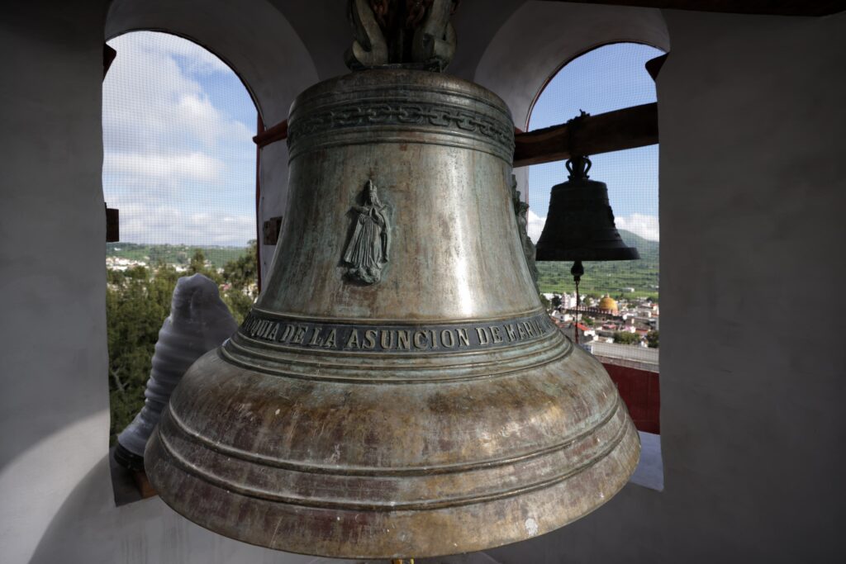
the relief figure of virgin mary @ (x=368, y=239) width (real) (feet): 0.3
the large bronze bell @ (x=582, y=220) span across (feet): 1.7
the relief figure of virgin mary @ (x=368, y=239) actual length (feet): 0.8
nearer of the large bronze bell @ (x=582, y=220) and the relief figure of virgin mary @ (x=368, y=239): relief figure of virgin mary
